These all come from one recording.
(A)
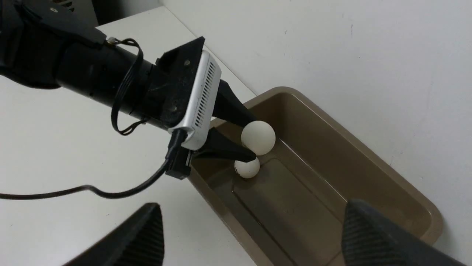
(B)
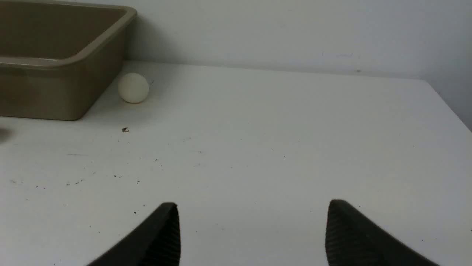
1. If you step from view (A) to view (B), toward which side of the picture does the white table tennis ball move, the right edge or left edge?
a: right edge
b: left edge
b: left edge
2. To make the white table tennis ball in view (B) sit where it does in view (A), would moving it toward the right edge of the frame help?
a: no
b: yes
b: yes
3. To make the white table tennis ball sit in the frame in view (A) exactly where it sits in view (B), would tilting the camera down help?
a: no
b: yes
b: yes
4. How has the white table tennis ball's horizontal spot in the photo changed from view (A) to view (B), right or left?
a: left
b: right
a: left
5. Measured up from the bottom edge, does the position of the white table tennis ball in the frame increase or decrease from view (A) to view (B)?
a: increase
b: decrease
a: increase
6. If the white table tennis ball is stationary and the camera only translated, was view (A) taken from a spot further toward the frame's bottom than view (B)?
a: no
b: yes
a: no
